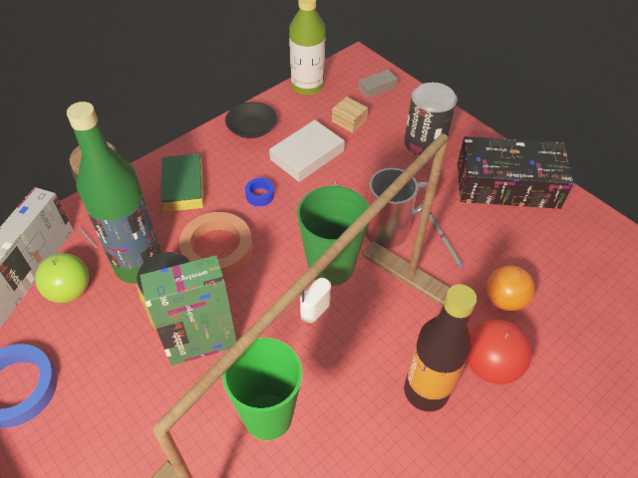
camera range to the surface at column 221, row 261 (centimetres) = 90
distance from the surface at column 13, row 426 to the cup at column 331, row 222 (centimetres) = 48
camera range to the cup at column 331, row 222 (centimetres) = 70
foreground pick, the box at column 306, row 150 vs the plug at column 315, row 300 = plug
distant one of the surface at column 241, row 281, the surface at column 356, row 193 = surface at column 241, row 281
